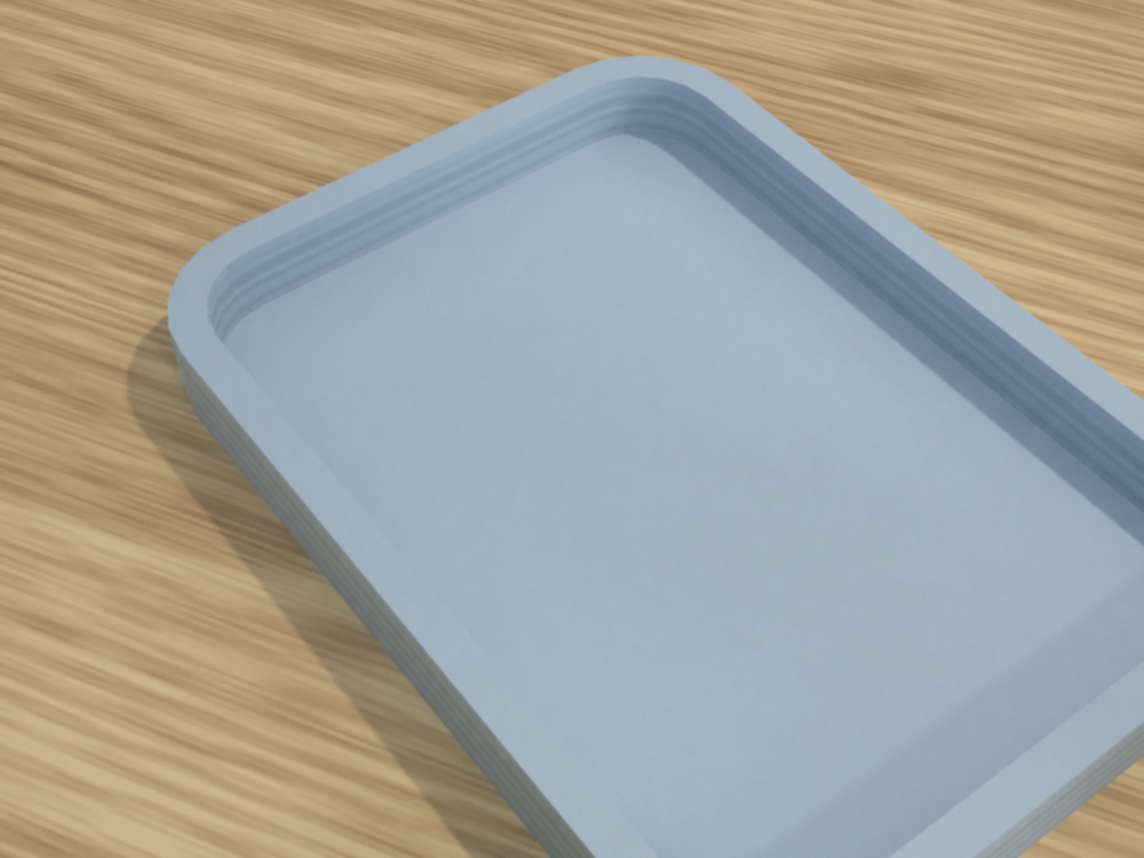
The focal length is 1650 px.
- The point at (x=731, y=663) is how far from the camera?
a: 6.8 cm
b: 10.9 cm
c: 17.5 cm
d: 27.9 cm
- d: 27.9 cm
- Depth to the point at (x=98, y=165), please.
a: 18.2 cm
b: 36.7 cm
c: 73.9 cm
d: 148.8 cm
- b: 36.7 cm
- Checking: how far is the point at (x=373, y=52) from my camera right now?
a: 18.2 cm
b: 39.3 cm
- b: 39.3 cm
- camera to the point at (x=474, y=350) distance pls
a: 32.6 cm
b: 16.5 cm
c: 64.5 cm
d: 8.4 cm
- a: 32.6 cm
- Tell me which of the point at (x=597, y=809) and the point at (x=779, y=641) sits nearer to the lens.
a: the point at (x=779, y=641)
b: the point at (x=597, y=809)
- b: the point at (x=597, y=809)
